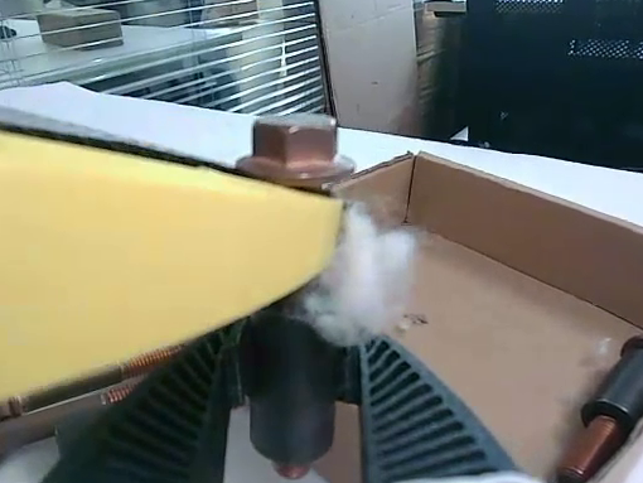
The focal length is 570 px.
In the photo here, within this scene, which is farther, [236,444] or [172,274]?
[236,444]

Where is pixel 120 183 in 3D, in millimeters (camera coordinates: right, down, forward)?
(-22, -6, 62)

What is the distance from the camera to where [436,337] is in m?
0.24

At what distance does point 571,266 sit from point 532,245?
0.065 ft

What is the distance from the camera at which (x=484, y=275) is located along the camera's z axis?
274mm

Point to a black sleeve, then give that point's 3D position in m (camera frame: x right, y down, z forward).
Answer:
(293, 384), at (-0.006, 0.028, 0.111)

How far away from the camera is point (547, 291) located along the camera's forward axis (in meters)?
0.26

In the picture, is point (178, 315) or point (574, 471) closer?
point (178, 315)

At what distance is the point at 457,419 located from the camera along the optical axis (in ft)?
0.30

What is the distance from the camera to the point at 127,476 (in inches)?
3.16

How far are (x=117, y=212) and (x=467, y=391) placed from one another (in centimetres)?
17.6

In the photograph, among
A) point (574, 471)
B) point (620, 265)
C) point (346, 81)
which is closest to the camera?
point (574, 471)

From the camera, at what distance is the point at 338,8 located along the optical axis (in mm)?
1101

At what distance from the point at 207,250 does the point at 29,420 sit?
0.509 ft

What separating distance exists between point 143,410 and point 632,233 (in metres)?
0.21

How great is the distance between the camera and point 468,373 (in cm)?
21.8

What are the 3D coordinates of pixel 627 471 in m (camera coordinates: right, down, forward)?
(0.095, 0.071, 0.176)

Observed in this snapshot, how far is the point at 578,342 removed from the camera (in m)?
0.23
